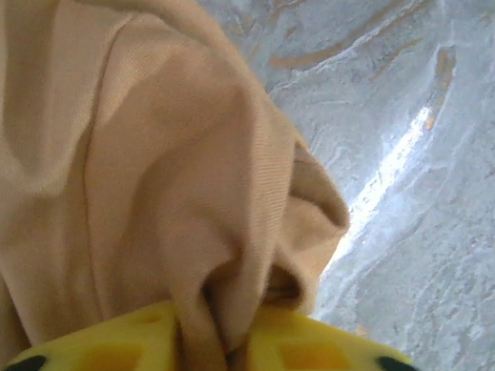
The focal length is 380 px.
Measured against the claw, the t-shirt near (134, 141) lies left.
